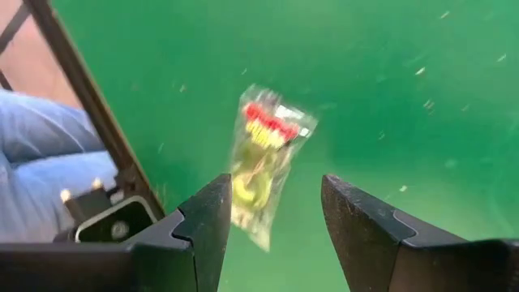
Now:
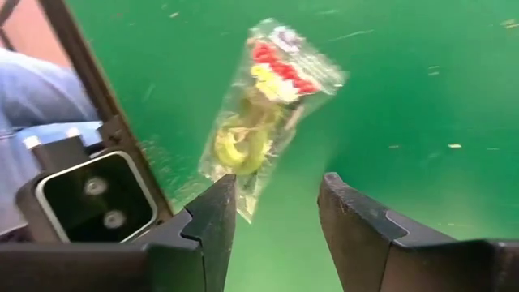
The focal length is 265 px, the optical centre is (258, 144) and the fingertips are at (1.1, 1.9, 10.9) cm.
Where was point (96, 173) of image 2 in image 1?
[119, 218]
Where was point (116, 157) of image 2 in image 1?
[135, 203]
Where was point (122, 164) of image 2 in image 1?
[139, 208]
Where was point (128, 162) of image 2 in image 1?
[144, 205]
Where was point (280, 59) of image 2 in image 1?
[266, 115]
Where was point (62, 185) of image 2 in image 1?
[93, 231]
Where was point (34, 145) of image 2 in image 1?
[67, 199]
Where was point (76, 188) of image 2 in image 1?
[104, 232]
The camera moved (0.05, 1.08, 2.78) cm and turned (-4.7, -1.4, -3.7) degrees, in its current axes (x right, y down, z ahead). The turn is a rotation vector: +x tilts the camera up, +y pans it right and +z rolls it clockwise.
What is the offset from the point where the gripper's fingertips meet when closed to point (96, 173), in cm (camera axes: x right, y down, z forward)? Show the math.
Match in image 1: (119, 218)
Lens distortion: small
Corrected for the turn = (119, 218) rotated by (4.7, 1.4, 3.7) degrees = (126, 186)
Disparity in x = 126 − 96 = 30 px
Pixels from centre = 126 − 258 = -132 px
Depth = (focal length × move right − pixels from centre × move ahead) ÷ disparity = (265 × 0.05 − (-132) × 2.78) ÷ 30 = (13.25 − (-366.96)) ÷ 30 = 380.21 ÷ 30 = 12.7 cm
Right of the camera = (x − centre x) × depth ÷ focal length = (96 − 258) × 12.7 ÷ 265 = -7.8 cm
Down from the camera = (y − centre y) × depth ÷ focal length = (173 − 144) × 12.7 ÷ 265 = 1.4 cm
Offset = (right, down, depth) − fingertips = (-7.8, 1.4, 12.7) − (1.1, 1.9, 10.9) = (-8.9, -0.5, 1.8) cm
Between the fingers? no
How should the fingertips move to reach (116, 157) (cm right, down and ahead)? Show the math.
Match in image 1: (135, 203)
Lens distortion: small
Corrected for the turn = (135, 203) rotated by (4.7, 1.4, 3.7) degrees = (142, 172)
Disparity in x = 142 − 116 = 26 px
Pixels from centre = 142 − 258 = -116 px
Depth = (focal length × move right − pixels from centre × move ahead) ÷ disparity = (265 × 0.05 − (-116) × 2.78) ÷ 26 = (13.25 − (-322.48)) ÷ 26 = 335.73 ÷ 26 = 12.9 cm
Right of the camera = (x − centre x) × depth ÷ focal length = (116 − 258) × 12.9 ÷ 265 = -6.9 cm
Down from the camera = (y − centre y) × depth ÷ focal length = (157 − 144) × 12.9 ÷ 265 = 0.6 cm
Offset = (right, down, depth) − fingertips = (-6.9, 0.6, 12.9) − (1.1, 1.9, 10.9) = (-8.0, -1.3, 2.0) cm
Between the fingers? no
